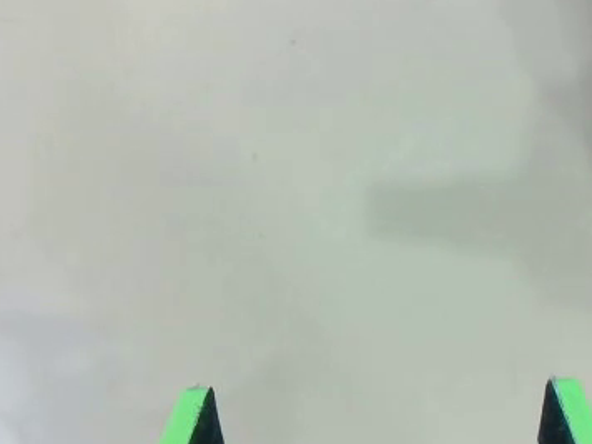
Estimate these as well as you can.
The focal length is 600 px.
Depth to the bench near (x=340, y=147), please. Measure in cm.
Approximately 28 cm.
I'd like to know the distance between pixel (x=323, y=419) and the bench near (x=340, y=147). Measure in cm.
Approximately 15 cm.
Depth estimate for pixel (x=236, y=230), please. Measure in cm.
Approximately 31 cm.
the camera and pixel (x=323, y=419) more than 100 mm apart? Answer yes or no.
Yes.
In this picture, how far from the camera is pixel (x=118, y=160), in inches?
Approximately 13 in.
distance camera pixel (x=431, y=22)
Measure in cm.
Approximately 26 cm.
